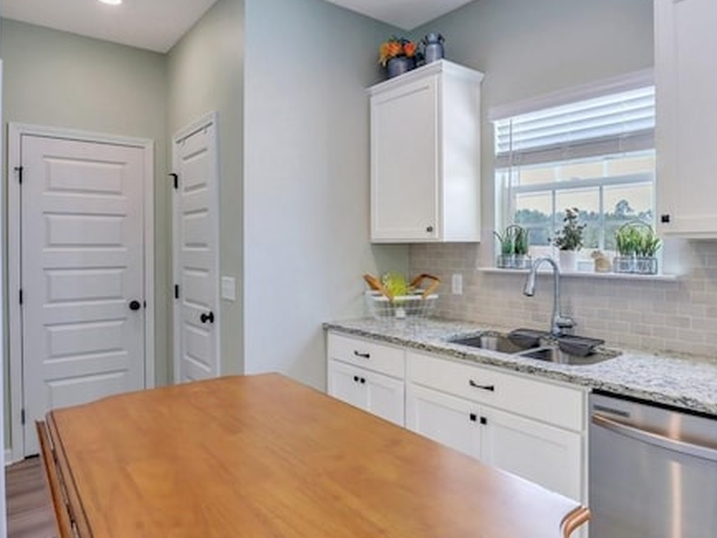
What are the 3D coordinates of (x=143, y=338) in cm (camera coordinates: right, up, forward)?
(-159, -51, 400)

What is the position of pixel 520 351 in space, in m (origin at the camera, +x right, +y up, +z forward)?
(0.78, -0.39, 2.40)

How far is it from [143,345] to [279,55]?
238cm

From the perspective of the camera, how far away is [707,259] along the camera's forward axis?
1958mm

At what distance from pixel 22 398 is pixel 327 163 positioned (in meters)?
2.56

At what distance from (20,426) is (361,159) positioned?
9.34ft

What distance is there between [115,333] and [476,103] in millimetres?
2998

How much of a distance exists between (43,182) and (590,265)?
3521 millimetres

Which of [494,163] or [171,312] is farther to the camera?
[171,312]

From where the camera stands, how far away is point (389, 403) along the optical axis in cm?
260

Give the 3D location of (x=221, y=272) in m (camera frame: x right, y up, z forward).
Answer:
(-0.79, -0.01, 3.09)

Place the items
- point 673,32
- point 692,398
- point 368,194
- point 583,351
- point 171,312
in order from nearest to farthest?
point 692,398 < point 673,32 < point 583,351 < point 368,194 < point 171,312

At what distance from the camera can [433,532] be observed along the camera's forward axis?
83 centimetres

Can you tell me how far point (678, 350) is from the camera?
206cm

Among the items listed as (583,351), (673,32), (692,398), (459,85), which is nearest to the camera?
(692,398)

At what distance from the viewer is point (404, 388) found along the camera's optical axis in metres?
2.51

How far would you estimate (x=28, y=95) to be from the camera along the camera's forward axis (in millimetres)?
3567

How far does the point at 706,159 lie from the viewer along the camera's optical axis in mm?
1716

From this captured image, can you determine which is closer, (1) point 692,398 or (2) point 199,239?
(1) point 692,398

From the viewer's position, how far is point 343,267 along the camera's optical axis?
321cm

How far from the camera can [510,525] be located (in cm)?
84

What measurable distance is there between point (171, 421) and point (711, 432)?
150cm

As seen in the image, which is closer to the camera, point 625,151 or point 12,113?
point 625,151
